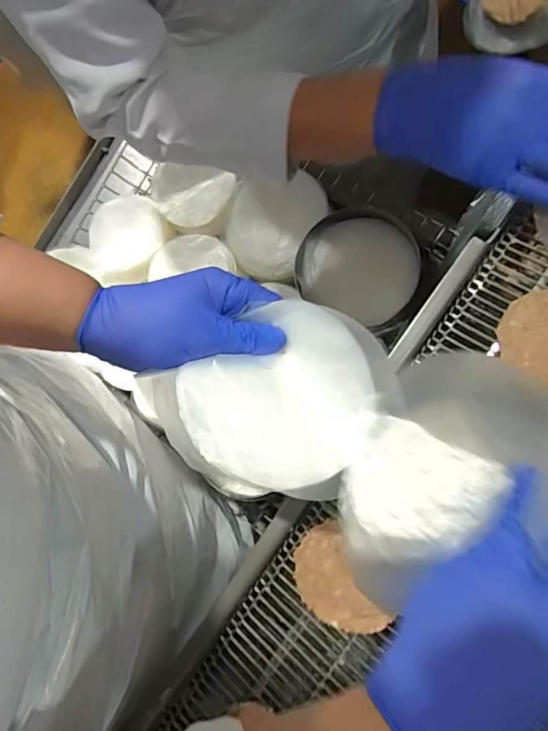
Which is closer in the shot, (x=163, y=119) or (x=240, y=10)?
(x=163, y=119)

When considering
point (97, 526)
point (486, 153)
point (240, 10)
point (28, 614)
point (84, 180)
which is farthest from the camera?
point (84, 180)

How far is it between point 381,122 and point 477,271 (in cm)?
13.0

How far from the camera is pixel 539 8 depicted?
440 millimetres

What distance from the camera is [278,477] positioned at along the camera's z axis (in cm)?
28.6

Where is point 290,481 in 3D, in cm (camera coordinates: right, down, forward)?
(0.9, 6.5, 28.6)

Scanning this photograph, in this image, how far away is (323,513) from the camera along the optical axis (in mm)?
369

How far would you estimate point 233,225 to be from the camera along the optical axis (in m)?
0.652

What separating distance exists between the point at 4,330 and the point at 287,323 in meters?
0.178

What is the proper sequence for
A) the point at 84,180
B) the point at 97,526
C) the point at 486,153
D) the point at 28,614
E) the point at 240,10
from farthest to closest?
the point at 84,180 → the point at 240,10 → the point at 97,526 → the point at 486,153 → the point at 28,614

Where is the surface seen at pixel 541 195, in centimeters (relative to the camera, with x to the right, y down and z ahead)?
(17.8, -11.4, 32.5)

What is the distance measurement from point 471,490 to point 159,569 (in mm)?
285

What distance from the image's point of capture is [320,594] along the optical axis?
1.164ft

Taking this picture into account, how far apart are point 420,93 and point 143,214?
48.0 centimetres

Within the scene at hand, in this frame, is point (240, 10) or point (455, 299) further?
point (240, 10)

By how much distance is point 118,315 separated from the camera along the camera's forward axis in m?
0.305

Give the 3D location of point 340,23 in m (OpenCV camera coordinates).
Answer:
(0.067, -0.347, 0.470)

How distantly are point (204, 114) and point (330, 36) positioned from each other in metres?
0.205

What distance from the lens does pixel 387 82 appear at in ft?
1.067

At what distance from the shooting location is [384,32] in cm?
52.6

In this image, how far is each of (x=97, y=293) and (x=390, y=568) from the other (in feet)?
0.751

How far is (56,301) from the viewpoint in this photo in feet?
0.950
